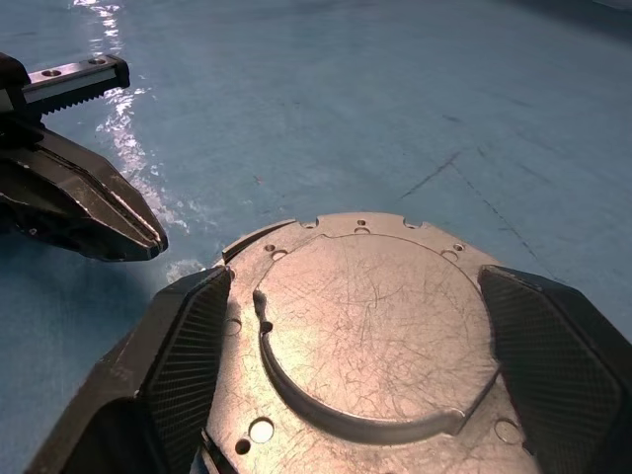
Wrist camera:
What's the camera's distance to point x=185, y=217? Roughly 19.0 cm.
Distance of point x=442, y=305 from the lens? Roughly 10.2 cm.
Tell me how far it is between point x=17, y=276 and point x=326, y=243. Roughly 13.2 cm.
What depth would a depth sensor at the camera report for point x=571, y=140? Roughly 25.7 cm.
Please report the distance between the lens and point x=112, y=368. Roughly 6.2 cm.
